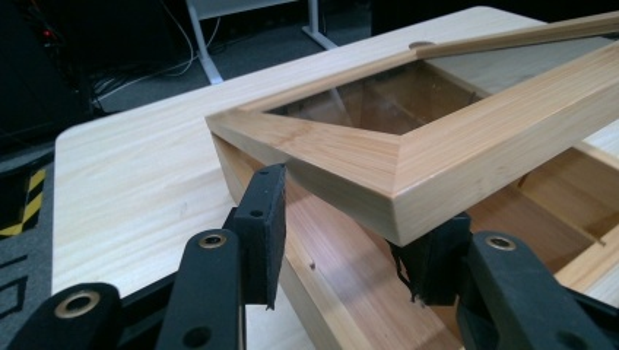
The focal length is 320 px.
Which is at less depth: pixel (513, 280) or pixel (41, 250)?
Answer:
pixel (513, 280)
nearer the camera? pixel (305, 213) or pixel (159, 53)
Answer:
pixel (305, 213)
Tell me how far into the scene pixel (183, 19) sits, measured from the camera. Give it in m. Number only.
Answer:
2.030
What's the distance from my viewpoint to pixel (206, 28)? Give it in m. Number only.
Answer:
2.101
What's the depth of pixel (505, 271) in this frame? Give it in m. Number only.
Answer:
0.061
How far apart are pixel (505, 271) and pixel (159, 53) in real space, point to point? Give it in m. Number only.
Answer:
2.208
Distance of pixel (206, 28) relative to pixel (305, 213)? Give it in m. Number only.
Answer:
2.189
